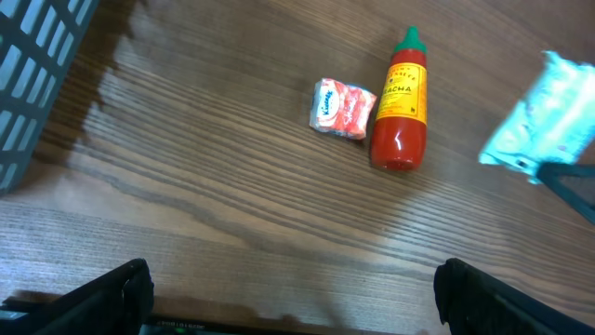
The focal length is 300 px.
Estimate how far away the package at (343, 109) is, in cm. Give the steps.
Real size ≈ 6.5 cm
Endpoints: (313, 101), (368, 117)
Size in the image = √((368 − 313)² + (117 − 101)²) = 57 px
Distance = focal length × real size / size in the image = 300 × 6.5 / 57 = 34.2 cm
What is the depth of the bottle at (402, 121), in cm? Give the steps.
Real size ≈ 15.7 cm
Endpoints: (392, 170), (420, 41)
Size in the image = √((420 − 392)² + (170 − 41)²) = 132 px
Distance = focal length × real size / size in the image = 300 × 15.7 / 132 = 35.7 cm
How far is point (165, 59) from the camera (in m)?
0.30
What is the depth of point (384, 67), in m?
0.39
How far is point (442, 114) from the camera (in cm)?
41.7
